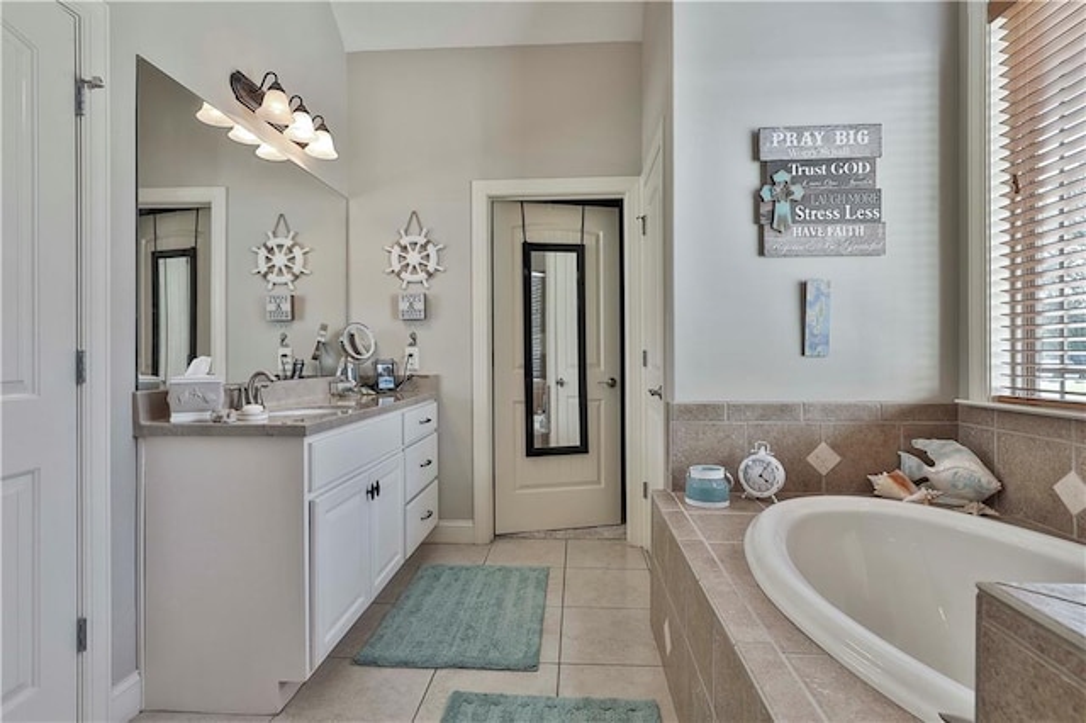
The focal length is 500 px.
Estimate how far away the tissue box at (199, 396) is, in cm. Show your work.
Endpoints: (166, 399), (224, 399)
True size ≈ 18.4 cm
Size in the image = 224 − 166 = 58 px
Distance = focal length × true size ÷ size in the image = 500 × 18.4 ÷ 58 = 158.6 cm
